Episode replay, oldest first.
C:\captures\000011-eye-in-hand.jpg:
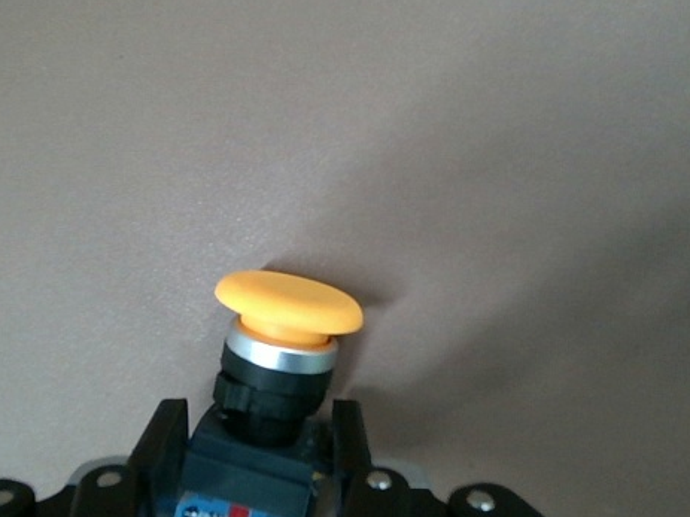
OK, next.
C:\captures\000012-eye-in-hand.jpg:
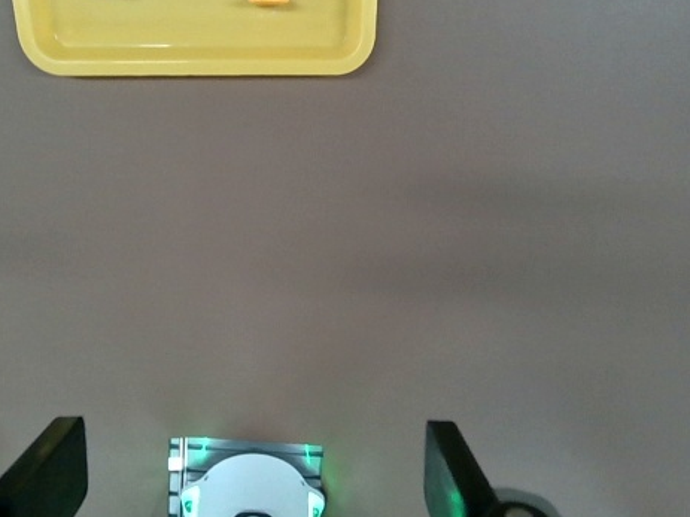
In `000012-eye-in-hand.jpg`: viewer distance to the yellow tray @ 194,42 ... 21.5 inches
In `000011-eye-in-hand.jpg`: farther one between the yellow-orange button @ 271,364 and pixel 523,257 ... pixel 523,257
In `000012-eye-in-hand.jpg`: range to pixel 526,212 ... 25.8 inches
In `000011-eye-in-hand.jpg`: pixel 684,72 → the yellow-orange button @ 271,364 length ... 5.2 inches
